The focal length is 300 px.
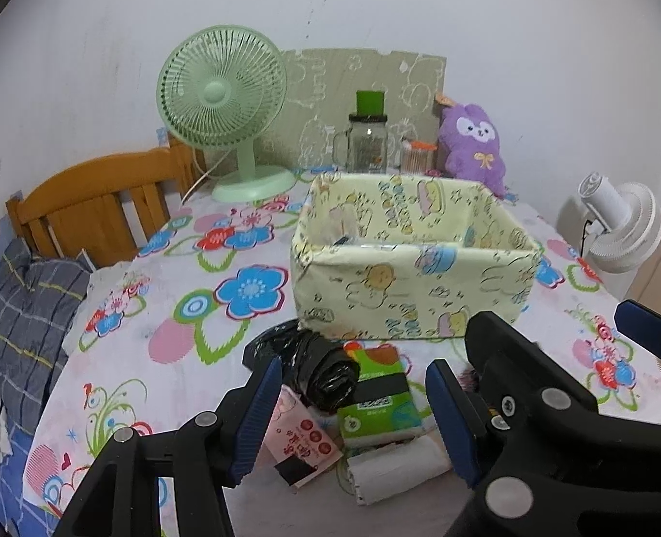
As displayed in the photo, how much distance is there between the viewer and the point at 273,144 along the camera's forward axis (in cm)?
64.6

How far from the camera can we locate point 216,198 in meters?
0.548

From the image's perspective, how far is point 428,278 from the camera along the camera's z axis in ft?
0.679

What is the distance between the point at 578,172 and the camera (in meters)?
0.628

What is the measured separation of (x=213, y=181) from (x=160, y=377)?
20.48 inches

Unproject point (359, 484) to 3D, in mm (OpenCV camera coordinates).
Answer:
(15, 129, 144)

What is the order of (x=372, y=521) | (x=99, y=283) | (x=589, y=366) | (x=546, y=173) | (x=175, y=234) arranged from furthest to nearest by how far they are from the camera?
(x=546, y=173) → (x=99, y=283) → (x=175, y=234) → (x=589, y=366) → (x=372, y=521)

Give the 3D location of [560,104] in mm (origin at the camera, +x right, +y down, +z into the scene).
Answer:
(595, -454, 523)

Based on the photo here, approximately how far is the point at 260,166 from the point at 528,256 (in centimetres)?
57.9

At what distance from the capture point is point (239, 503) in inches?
5.73

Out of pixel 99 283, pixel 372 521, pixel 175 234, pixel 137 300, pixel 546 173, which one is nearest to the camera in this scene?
pixel 372 521

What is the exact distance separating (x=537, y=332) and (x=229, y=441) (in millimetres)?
301

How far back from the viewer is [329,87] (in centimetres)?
56.9

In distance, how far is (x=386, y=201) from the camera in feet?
1.079

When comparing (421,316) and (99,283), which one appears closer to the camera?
(421,316)

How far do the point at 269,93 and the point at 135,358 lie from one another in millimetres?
405

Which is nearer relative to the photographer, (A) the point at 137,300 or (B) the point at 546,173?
(A) the point at 137,300

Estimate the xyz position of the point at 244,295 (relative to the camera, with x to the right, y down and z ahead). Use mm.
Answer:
(-95, 29, 317)

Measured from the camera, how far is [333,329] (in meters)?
0.246

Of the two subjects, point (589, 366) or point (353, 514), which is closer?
point (353, 514)

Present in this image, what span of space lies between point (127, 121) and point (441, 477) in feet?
2.961

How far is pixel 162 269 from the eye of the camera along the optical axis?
36.8 cm

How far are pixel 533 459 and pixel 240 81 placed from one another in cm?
48.9
